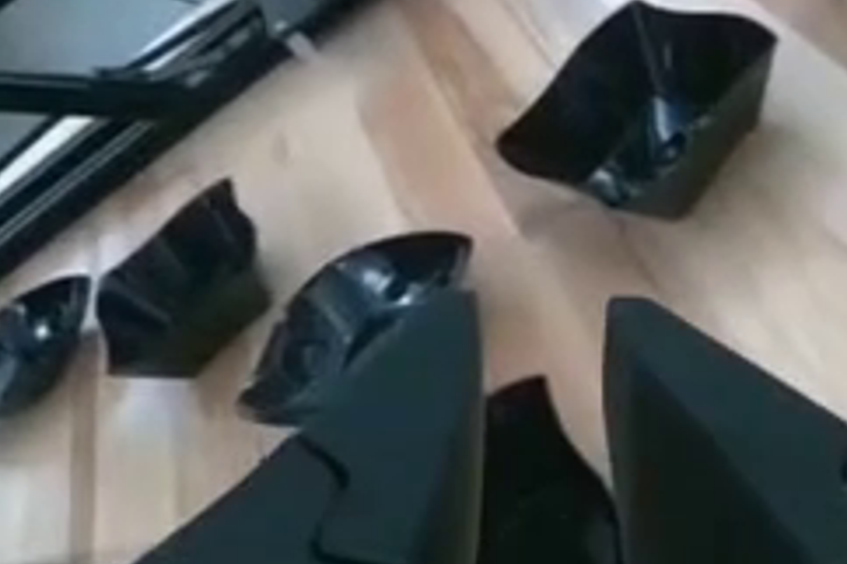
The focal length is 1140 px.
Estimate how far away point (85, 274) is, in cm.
62.5
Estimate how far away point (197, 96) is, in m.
0.700
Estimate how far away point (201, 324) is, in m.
0.507
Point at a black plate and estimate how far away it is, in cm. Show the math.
Position in the image: (390, 274)
Edge pixels: (239, 408), (443, 231)
Span in the image = sqrt((443 - 239)**2 + (408 - 231)**2) = 270 px
True span ~ 10.3 cm
Distance from the camera = focal length * true span / span in the image = 1140 * 10.3 / 270 = 43.5 cm
